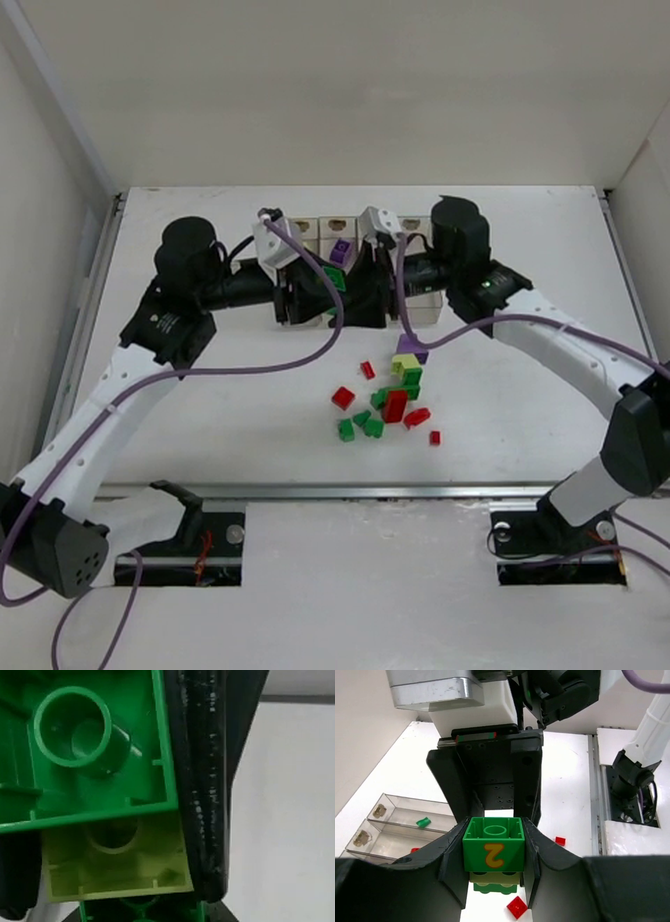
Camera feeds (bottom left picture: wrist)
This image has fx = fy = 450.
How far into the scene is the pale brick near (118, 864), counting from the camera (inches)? Roughly 3.7 in
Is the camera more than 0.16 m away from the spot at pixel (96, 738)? No
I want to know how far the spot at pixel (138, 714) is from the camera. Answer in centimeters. Roughly 8.5 cm
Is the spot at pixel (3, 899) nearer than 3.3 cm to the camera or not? No
